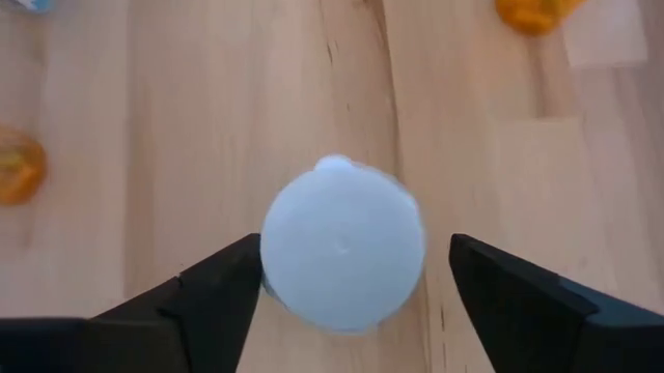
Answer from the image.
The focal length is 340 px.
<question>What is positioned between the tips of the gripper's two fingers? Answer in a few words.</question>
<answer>A round white object</answer>
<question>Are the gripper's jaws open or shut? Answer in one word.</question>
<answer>Open</answer>
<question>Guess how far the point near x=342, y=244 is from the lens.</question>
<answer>around 0.079 m</answer>
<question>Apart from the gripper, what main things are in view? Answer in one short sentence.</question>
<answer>There is a round white object, some orange objects near the edges, and a wooden surface.</answer>
